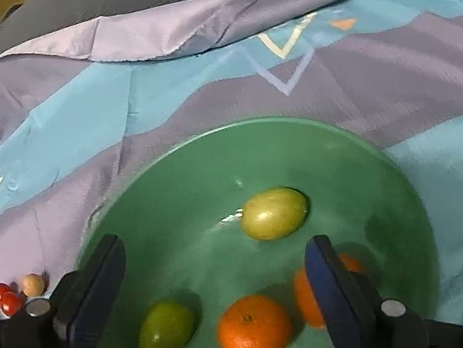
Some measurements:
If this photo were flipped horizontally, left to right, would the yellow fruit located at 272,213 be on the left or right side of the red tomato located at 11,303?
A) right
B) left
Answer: B
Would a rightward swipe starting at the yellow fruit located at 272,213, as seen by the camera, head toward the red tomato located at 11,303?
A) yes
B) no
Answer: B
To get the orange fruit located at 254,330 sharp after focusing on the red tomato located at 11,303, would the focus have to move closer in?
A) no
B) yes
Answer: B
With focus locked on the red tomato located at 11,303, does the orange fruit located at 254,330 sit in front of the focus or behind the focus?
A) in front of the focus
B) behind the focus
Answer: A
